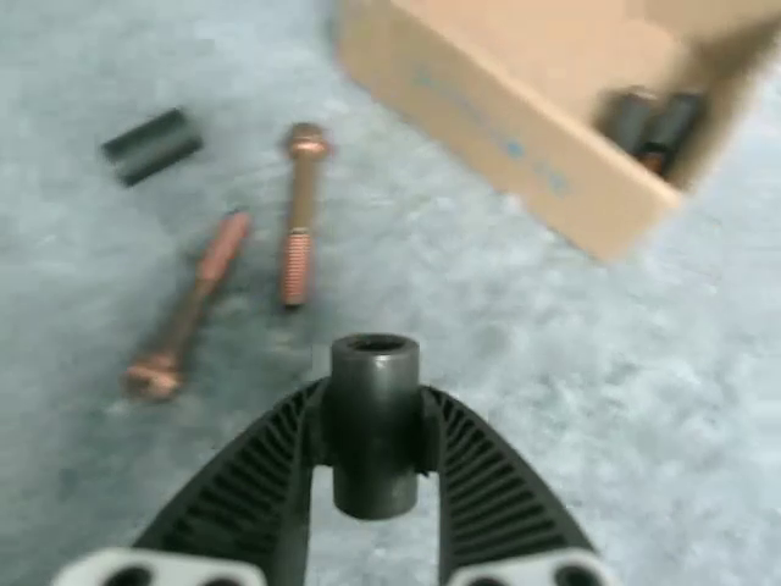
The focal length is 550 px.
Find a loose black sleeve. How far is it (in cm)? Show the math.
Location: (150, 145)
Edges: (113, 166), (195, 125)
Size in pixels = √((195 − 113)² + (166 − 125)²) = 92 px
Actual size ≈ 3.4 cm
Distance from the camera = focal length × actual size ÷ size in pixels = 550 × 3.4 ÷ 92 = 20.3 cm
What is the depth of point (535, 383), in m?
0.21
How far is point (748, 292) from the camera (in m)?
0.24
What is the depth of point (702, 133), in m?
0.25
